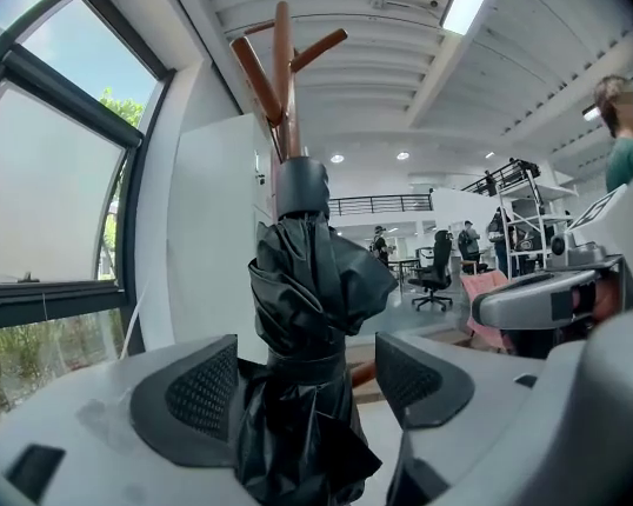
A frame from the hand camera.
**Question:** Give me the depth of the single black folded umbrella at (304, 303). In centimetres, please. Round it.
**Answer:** 9

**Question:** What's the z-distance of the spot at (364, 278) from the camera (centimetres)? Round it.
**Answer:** 10

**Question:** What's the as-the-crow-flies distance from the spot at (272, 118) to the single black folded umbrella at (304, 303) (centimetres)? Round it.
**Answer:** 18

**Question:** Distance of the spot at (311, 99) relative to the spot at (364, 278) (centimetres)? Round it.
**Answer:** 222

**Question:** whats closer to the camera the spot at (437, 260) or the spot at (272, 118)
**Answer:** spot at (272, 118)

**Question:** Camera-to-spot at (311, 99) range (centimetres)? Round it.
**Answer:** 155

